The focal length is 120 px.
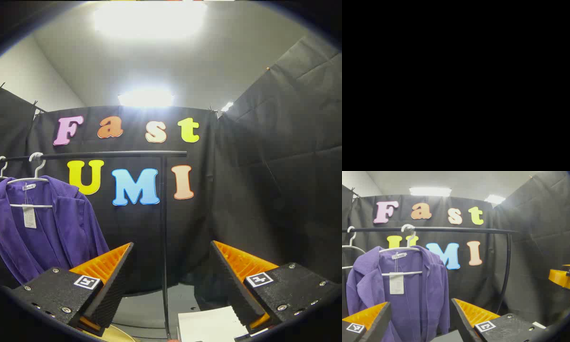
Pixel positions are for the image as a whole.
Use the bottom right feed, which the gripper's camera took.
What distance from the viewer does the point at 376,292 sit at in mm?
244

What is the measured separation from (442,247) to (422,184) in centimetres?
263.1

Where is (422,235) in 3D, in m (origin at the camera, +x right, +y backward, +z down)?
(-0.366, -1.199, -0.258)

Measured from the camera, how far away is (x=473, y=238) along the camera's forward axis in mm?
1356

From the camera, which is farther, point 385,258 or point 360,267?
point 385,258

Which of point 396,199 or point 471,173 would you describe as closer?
point 396,199

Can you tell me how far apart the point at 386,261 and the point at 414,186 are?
3.362m

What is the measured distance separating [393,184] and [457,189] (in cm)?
189.8

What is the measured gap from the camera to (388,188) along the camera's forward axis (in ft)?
7.978

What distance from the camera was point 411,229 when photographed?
1.255ft

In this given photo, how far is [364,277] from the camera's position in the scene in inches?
8.54

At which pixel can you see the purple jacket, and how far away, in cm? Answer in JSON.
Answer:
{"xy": [402, 292], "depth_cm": 36.5}

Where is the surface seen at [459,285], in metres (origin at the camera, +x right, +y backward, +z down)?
(0.055, -1.234, 0.352)

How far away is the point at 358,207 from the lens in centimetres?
91.5

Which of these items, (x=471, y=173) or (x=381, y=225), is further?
(x=471, y=173)

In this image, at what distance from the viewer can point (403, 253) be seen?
383mm

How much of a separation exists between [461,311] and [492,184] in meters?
3.200

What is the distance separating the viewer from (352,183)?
0.985m

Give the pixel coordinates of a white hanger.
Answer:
(406, 247)

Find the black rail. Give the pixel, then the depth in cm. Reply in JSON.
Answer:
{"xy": [417, 229], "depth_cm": 39.3}
